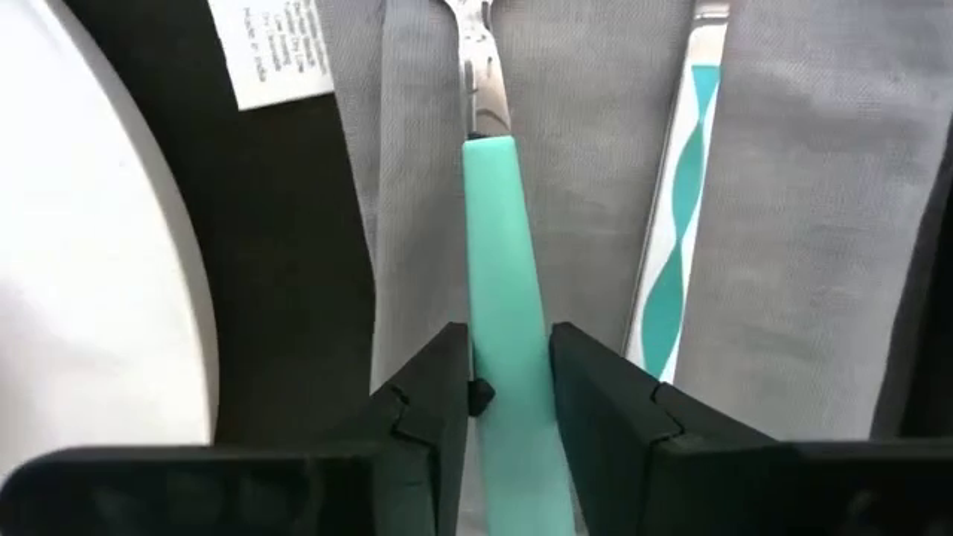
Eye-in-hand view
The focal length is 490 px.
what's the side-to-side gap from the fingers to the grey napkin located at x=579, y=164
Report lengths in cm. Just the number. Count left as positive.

-1.3

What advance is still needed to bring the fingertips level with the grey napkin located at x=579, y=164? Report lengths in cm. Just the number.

1.4

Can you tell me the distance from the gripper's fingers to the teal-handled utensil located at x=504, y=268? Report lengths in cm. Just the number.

2.0

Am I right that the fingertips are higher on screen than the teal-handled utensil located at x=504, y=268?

no

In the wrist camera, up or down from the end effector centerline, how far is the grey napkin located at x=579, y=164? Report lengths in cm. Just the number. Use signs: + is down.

-3.9

